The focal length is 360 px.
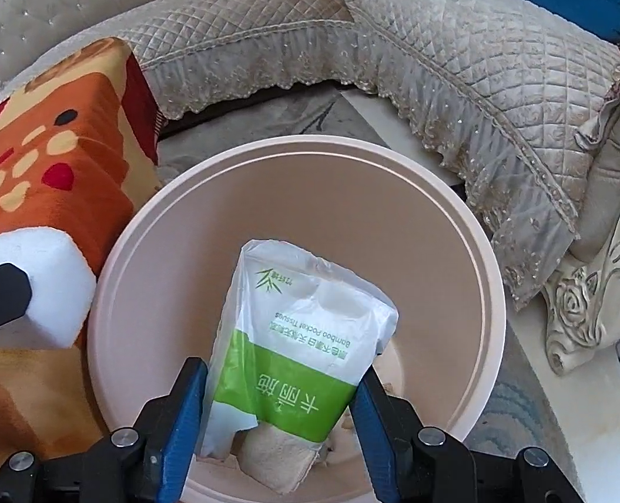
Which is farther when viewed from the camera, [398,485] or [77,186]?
[77,186]

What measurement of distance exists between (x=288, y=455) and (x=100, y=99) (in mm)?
366

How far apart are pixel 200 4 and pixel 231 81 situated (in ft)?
0.881

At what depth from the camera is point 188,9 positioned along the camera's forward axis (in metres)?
0.839

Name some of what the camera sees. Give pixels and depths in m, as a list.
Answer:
- green-and-white pocket tissue pack (299, 329): 0.105 m
- round cream waste bin (475, 234): 0.209 m
- beige sofa (446, 52): 0.567 m
- orange patterned blanket (33, 188): 0.201 m

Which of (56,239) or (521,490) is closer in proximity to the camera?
(521,490)

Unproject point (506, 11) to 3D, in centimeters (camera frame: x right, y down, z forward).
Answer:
(37.3, -44.5, 48.8)

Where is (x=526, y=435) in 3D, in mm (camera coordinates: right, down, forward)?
(360, 285, 456)

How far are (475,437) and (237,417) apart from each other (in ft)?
1.723

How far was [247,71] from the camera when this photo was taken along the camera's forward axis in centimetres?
97.6

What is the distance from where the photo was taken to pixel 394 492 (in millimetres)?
63

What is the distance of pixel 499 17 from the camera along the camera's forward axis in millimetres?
480

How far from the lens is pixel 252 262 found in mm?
110

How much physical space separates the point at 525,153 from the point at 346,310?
1.549ft

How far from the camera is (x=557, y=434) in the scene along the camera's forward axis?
44.5cm

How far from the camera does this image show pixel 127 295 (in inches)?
9.44

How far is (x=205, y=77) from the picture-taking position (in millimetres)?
948

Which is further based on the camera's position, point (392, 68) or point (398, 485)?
point (392, 68)
